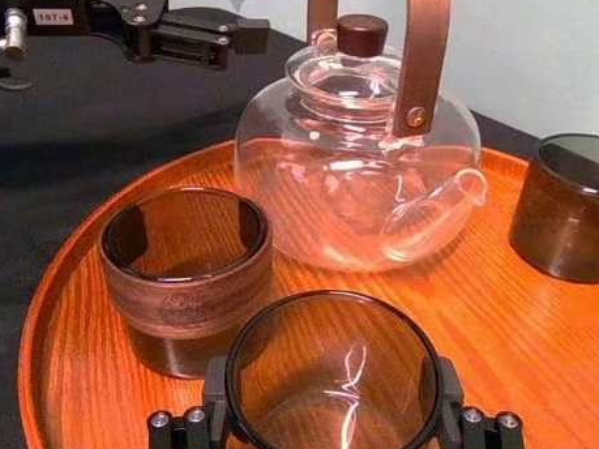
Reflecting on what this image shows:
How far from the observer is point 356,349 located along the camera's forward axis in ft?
0.625

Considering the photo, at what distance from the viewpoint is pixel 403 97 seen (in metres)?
0.223

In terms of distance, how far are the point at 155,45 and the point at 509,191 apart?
248 mm

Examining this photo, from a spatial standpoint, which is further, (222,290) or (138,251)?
(138,251)

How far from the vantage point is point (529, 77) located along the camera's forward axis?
43.3 centimetres

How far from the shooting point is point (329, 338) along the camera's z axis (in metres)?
0.191

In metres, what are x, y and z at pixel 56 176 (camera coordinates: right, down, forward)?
(-0.176, -0.035, 0.375)

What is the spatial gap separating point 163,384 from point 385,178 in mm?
137

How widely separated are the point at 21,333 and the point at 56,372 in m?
0.040

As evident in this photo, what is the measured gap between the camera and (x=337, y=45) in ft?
0.886

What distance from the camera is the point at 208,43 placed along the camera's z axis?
0.270m

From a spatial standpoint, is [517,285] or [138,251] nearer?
[138,251]

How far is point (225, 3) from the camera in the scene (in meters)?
0.787

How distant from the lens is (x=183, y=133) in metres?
0.432

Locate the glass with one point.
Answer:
[333,387]

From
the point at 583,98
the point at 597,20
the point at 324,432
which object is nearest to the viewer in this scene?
the point at 324,432

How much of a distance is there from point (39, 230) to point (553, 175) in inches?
11.79

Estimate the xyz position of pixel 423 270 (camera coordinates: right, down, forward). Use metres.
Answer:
(0.070, 0.026, 0.287)
